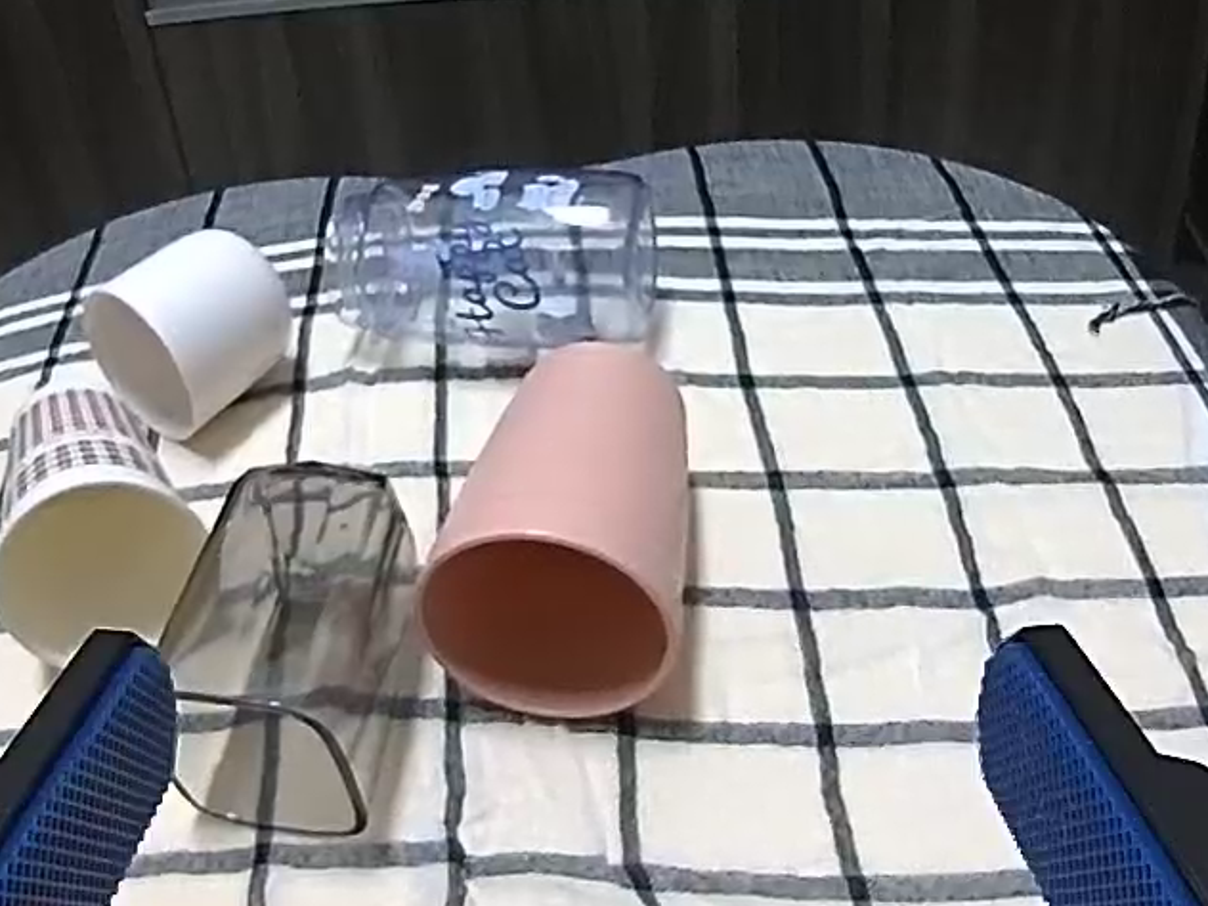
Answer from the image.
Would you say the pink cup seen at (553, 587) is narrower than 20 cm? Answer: Yes
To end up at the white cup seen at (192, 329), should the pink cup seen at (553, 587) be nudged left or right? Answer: left
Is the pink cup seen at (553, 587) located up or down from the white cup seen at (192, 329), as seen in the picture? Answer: down
